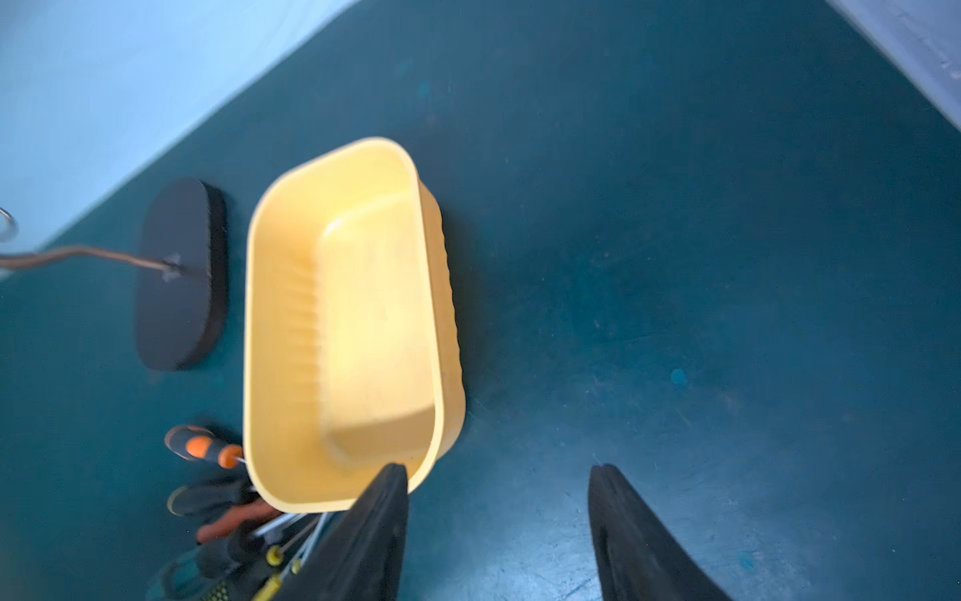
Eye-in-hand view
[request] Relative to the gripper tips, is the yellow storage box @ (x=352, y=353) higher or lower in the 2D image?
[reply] In the 2D image, the yellow storage box @ (x=352, y=353) appears higher than the gripper tips.
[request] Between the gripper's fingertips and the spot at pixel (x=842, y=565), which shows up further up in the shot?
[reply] In the shot, the gripper's fingertips appear further up.
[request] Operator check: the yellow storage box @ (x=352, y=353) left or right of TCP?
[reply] I'd say left.
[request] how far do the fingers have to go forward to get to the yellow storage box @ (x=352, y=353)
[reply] 19.4 centimeters from the fingertips.
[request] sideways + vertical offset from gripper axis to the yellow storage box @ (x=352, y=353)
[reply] The gripper should go 12.4 centimeters left and 9.7 centimeters down.
